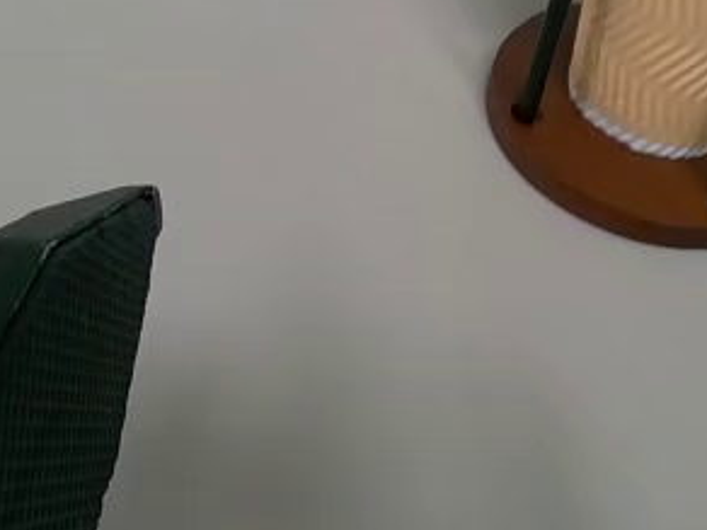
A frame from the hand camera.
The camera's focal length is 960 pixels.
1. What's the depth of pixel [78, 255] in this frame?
81 millimetres from the camera.
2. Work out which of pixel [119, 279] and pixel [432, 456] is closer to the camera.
That's pixel [119, 279].
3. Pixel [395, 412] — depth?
216 millimetres from the camera.
